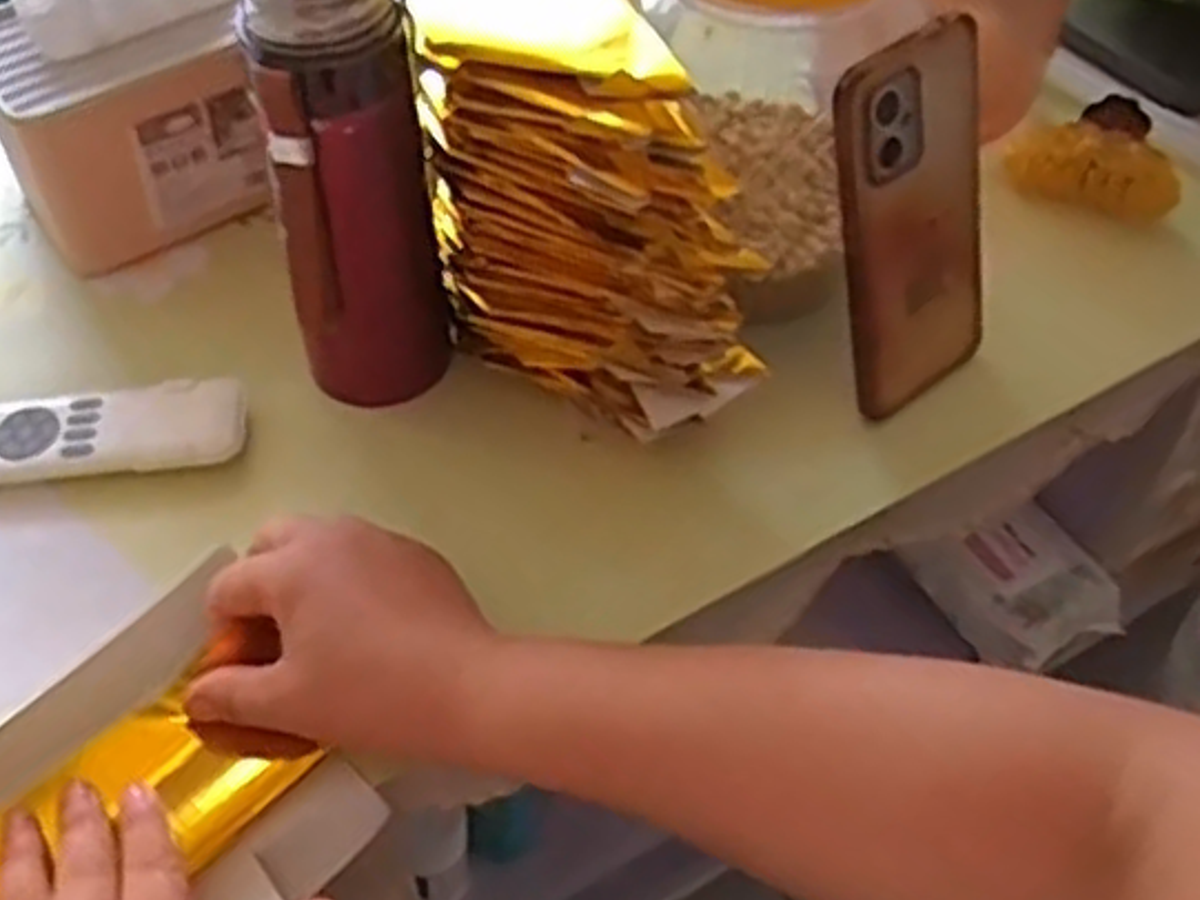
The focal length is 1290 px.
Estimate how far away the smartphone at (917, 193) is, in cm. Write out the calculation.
Opposite edges: (901, 38), (912, 402)
True span parallel to the image plane ~ 15.1 cm
Span in pixels = sqrt((912 - 901)**2 + (402 - 38)**2) = 364 px
Distance from the camera = focal length * true span / span in pixels = 1290 * 15.1 / 364 = 53.5 cm
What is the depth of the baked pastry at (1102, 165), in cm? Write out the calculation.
Opposite edges: (1007, 146), (1181, 193)
True span parallel to the image plane ~ 9.1 cm
Span in pixels = sqrt((1181 - 1007)**2 + (193 - 146)**2) = 180 px
Distance from the camera = focal length * true span / span in pixels = 1290 * 9.1 / 180 = 65.2 cm
